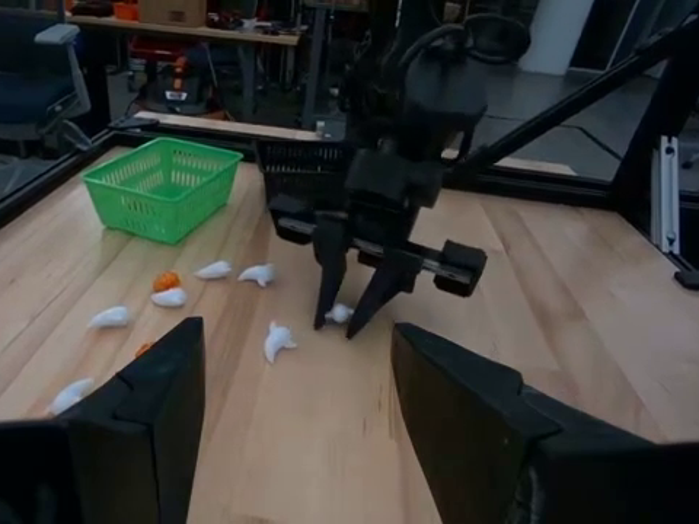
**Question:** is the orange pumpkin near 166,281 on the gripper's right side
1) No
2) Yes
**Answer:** 1) No

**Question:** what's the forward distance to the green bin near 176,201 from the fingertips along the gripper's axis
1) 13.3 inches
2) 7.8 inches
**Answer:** 1) 13.3 inches

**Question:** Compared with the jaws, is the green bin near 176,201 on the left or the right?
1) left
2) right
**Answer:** 1) left

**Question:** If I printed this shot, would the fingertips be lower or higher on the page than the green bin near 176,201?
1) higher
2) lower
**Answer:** 2) lower

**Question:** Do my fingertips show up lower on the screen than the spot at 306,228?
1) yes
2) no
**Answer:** 1) yes

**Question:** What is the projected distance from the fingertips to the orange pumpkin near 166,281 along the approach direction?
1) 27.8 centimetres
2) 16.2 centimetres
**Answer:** 1) 27.8 centimetres

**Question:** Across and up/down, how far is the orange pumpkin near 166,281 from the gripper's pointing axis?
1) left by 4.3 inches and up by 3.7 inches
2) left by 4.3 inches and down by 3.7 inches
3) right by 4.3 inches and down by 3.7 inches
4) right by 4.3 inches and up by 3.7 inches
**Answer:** 2) left by 4.3 inches and down by 3.7 inches

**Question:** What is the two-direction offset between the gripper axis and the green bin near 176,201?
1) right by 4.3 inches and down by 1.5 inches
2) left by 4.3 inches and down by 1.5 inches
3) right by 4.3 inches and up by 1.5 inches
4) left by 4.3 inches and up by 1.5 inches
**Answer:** 2) left by 4.3 inches and down by 1.5 inches

